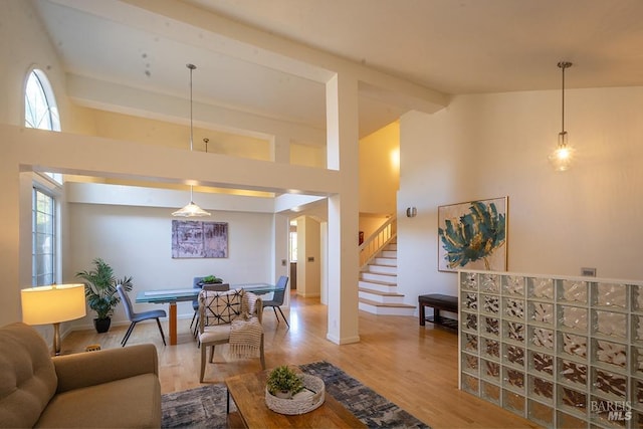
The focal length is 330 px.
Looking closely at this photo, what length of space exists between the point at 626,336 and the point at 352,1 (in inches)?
140

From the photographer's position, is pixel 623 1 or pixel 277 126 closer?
pixel 623 1

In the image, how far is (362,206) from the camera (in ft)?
30.2

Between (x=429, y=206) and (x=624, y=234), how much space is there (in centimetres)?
294

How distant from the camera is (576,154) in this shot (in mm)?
4281

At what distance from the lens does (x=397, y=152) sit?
383 inches

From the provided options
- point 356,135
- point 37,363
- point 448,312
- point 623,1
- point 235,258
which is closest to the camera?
point 37,363

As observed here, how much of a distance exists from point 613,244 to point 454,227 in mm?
2193

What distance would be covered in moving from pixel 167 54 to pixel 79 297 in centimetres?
367

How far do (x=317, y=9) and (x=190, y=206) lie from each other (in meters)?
3.25

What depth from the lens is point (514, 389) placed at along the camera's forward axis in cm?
276

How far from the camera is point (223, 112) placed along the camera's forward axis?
259 inches

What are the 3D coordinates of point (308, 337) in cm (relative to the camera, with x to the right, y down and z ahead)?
(-19, 187, 502)

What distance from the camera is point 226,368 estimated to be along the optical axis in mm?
3826

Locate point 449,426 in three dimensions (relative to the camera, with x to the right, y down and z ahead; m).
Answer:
(1.01, 1.67, 2.58)

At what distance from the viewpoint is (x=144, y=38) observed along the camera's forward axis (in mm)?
4402

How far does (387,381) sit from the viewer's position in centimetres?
343

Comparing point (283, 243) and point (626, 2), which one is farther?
point (283, 243)

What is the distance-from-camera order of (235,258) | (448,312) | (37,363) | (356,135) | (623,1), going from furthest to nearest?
(235,258) → (448,312) → (356,135) → (623,1) → (37,363)

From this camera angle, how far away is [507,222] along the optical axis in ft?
16.5

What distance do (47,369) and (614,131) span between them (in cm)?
597

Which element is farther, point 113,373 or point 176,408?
point 176,408

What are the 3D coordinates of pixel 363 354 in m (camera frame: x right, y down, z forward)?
(0.54, 1.80, 4.25)
